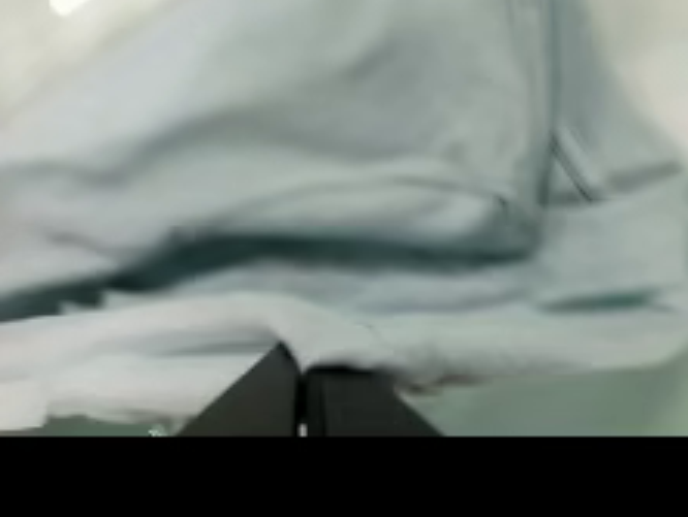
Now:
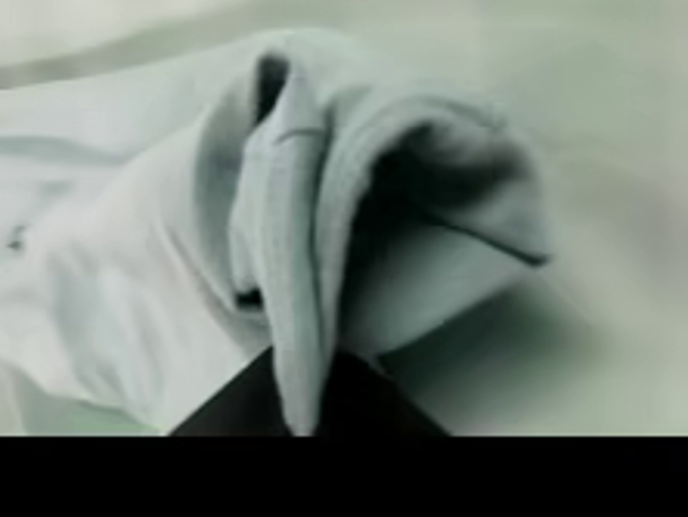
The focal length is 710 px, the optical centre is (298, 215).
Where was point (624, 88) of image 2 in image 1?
out of view
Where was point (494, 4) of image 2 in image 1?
out of view
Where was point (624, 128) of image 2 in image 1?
out of view
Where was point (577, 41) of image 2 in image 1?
out of view
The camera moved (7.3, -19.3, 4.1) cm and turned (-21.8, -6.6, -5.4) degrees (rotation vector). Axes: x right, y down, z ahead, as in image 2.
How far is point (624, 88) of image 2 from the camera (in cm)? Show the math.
Same point in image 1: out of view, so can't triangulate
Depth: about 14.1 cm
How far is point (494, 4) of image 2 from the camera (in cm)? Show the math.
Same point in image 1: out of view, so can't triangulate
Depth: about 15.4 cm
